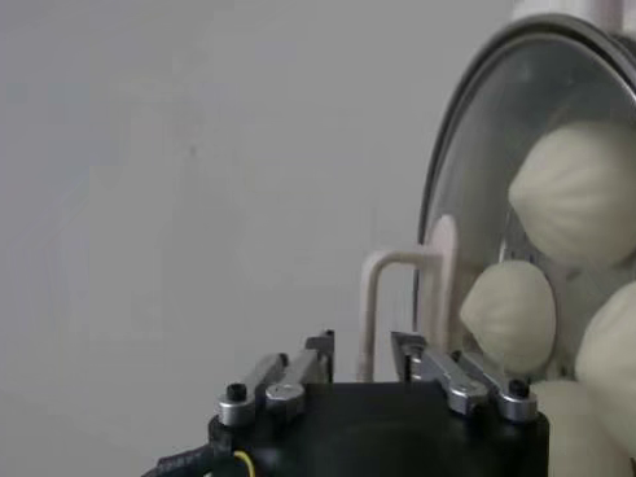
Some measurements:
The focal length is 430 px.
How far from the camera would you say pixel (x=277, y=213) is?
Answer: Seen from the camera, pixel (x=277, y=213) lies at a depth of 515mm.
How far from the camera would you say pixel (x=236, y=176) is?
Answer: The scene depth at pixel (x=236, y=176) is 514mm.
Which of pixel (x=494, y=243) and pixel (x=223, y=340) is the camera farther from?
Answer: Out of pixel (x=494, y=243) and pixel (x=223, y=340), the one further from the camera is pixel (x=223, y=340).
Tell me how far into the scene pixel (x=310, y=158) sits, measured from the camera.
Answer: From the viewpoint of this photo, pixel (x=310, y=158) is 513mm away.
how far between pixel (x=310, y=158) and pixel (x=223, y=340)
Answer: Pixel (x=310, y=158) and pixel (x=223, y=340) are 243mm apart.
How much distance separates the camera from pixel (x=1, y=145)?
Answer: From the lens, pixel (x=1, y=145) is about 515mm away.
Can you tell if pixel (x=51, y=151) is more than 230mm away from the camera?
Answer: Yes
